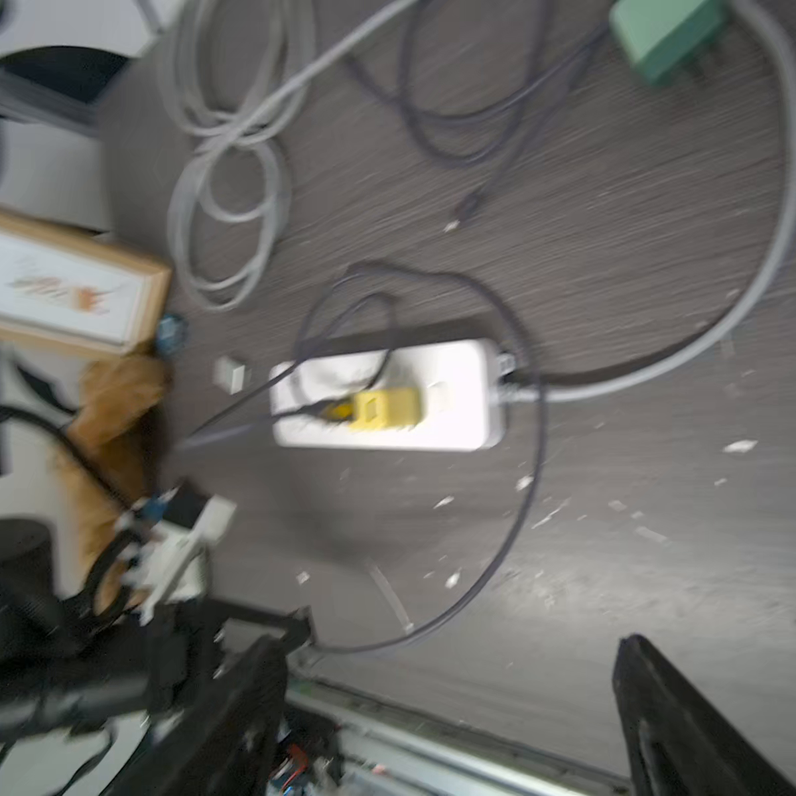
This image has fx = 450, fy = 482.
If the box drawn around the green charger cube at pixel (664,31) is expanded until it covers the white power strip at pixel (456,371) too, which vertical edge of the box stays where it was, the right or left one? right
If you traced a finger across the picture starting from its left side, would it hit the green charger cube at pixel (664,31) after the white power strip at pixel (456,371)? yes
